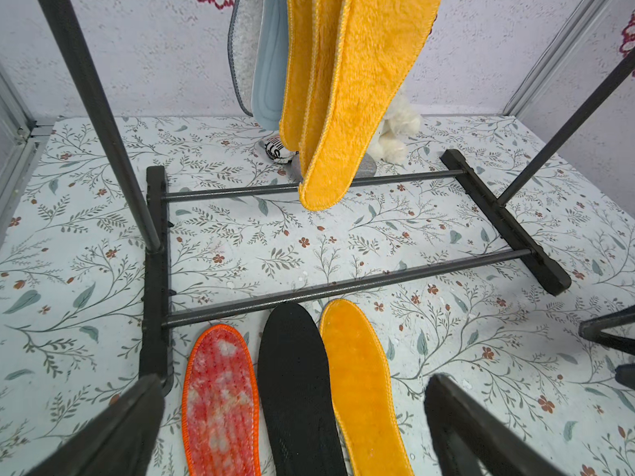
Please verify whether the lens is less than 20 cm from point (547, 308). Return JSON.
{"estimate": false}
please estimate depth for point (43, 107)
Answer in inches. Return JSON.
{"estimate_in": 18.9}
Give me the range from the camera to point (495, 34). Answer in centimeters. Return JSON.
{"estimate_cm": 69.1}
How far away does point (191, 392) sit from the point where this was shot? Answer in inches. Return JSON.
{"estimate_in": 10.4}
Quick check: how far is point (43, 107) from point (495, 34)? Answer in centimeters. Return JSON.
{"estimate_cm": 100.3}
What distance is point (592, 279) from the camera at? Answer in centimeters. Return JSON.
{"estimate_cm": 48.6}
